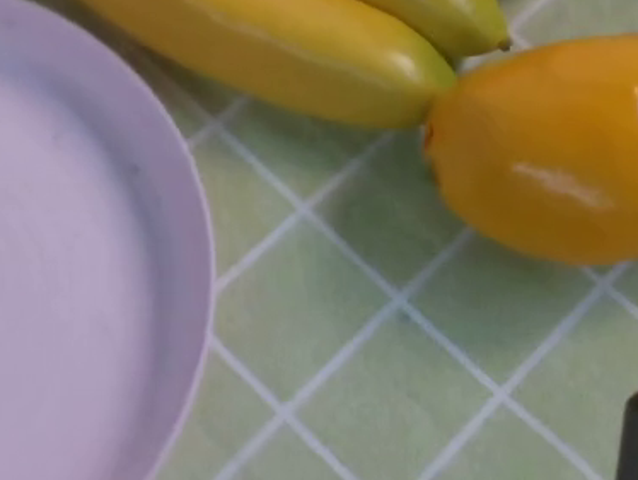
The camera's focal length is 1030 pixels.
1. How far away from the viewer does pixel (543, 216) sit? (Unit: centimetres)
28.3
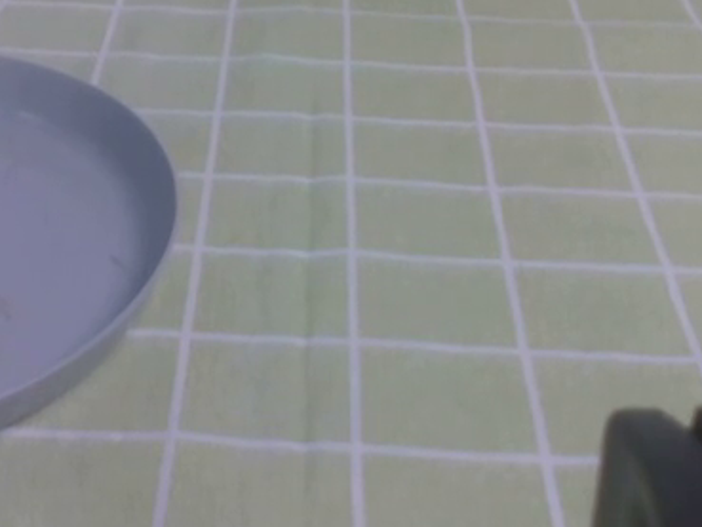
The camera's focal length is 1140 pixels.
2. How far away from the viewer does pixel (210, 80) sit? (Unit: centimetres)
45.2
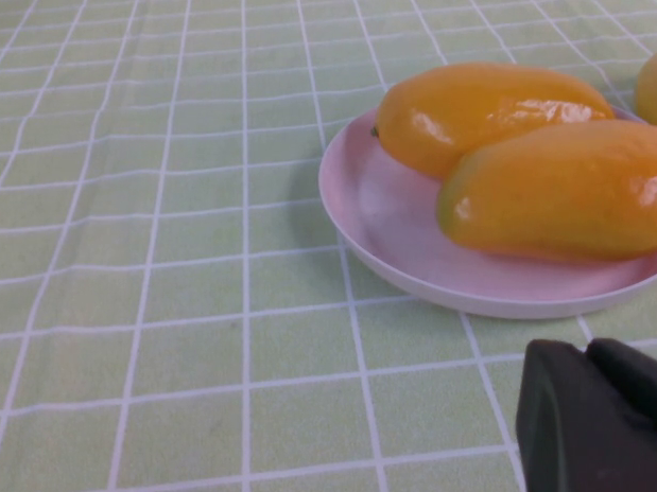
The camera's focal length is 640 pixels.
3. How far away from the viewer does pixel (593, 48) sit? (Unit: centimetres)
47.6
